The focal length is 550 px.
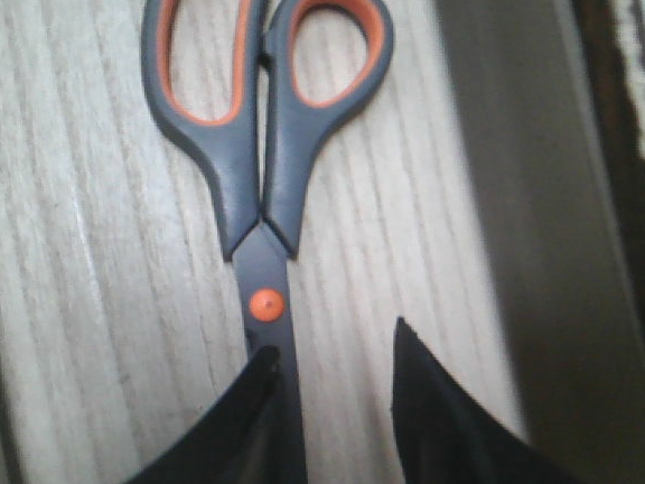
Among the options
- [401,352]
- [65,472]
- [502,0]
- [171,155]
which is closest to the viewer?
[401,352]

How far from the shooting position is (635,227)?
0.378 feet

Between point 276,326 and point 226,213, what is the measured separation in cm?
3.7

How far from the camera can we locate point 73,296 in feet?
0.502

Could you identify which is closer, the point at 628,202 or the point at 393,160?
the point at 628,202

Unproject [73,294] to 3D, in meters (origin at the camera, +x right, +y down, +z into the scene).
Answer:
(-0.068, 0.014, 0.153)

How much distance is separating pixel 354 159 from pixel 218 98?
1.88 inches

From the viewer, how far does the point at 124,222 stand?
160 millimetres

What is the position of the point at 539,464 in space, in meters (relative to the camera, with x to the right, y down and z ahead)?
(0.028, 0.028, 0.071)

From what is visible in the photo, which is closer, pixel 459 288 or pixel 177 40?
pixel 177 40

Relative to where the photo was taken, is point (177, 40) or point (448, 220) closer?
point (177, 40)

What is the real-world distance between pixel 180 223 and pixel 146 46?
5.2 centimetres

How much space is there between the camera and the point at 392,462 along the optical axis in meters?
0.175

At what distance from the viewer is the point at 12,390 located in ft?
0.477

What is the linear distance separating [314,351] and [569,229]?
0.109 metres

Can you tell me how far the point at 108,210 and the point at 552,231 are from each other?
0.504ft

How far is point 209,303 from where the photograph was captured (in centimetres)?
16.5

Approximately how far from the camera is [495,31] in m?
0.207

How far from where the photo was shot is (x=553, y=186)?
20.7cm

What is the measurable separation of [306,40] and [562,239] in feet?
0.386

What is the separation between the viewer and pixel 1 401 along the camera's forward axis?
144mm

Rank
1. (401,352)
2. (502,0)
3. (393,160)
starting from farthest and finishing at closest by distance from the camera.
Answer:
1. (502,0)
2. (393,160)
3. (401,352)

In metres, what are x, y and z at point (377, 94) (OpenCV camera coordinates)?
(0.019, -0.051, 0.189)
